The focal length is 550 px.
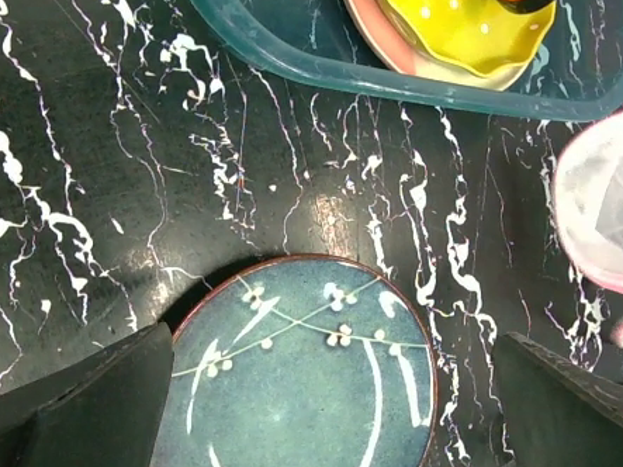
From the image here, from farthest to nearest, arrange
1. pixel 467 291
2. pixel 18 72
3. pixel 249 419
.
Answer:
pixel 467 291 > pixel 249 419 > pixel 18 72

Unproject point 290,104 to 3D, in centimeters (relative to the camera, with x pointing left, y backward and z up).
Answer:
(1.4, -38.1, 8.7)

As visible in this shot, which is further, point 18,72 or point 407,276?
point 407,276

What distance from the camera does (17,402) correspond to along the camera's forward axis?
93 mm

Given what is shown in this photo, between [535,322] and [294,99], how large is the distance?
11.54 inches

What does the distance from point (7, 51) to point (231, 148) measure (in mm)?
131

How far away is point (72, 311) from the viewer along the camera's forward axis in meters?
0.318

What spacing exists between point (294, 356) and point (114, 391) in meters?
0.264

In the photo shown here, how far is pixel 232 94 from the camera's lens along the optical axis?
363 mm

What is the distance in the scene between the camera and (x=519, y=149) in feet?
1.560

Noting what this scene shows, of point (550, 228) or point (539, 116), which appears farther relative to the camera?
point (550, 228)

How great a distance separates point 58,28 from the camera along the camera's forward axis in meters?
0.320

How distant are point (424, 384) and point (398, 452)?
0.174ft

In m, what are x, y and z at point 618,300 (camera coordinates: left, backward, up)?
(-0.312, -0.536, -0.068)

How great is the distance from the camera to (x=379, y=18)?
15.21 inches

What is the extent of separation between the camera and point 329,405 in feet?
1.247

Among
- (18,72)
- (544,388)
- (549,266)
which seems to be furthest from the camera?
(549,266)

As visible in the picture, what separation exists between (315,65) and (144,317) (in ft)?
0.584

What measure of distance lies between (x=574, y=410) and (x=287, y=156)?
0.993 ft

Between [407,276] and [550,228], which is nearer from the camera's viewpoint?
[407,276]

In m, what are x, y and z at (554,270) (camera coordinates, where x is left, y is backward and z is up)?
(-0.226, -0.495, -0.034)

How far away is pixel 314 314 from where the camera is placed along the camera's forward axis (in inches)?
14.65

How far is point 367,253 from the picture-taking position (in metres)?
0.406
